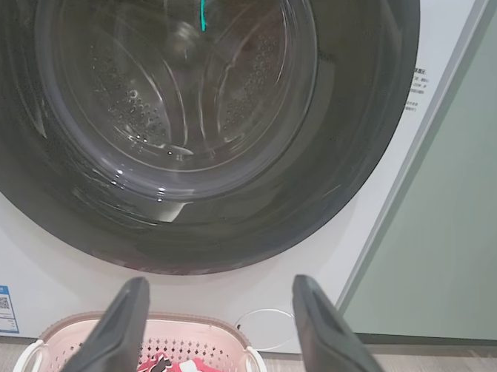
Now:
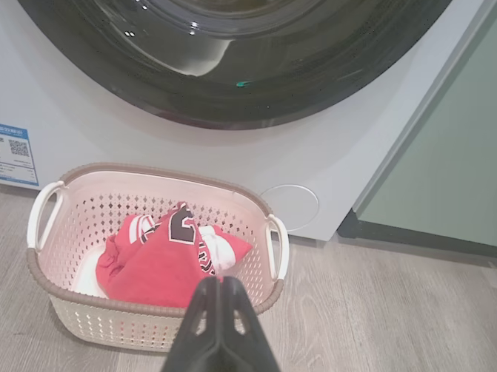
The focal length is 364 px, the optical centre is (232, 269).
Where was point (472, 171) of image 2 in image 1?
[433, 279]
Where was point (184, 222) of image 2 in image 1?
out of view
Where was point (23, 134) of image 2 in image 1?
[4, 290]
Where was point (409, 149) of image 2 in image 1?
[370, 268]
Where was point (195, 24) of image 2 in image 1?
[163, 189]
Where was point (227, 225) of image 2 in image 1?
[208, 356]
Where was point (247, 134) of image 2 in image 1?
[218, 272]
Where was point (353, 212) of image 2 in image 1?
hidden
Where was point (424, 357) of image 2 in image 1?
out of view
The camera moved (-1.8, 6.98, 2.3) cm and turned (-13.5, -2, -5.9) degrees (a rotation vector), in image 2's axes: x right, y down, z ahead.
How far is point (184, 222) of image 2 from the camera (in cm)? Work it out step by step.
Same point in image 1: out of view, so can't triangulate
Depth ≈ 42.7 cm
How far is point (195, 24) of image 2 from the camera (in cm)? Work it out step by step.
Same point in image 1: (163, 189)
Lens distortion: too large to triangulate
Depth ≈ 42.4 cm
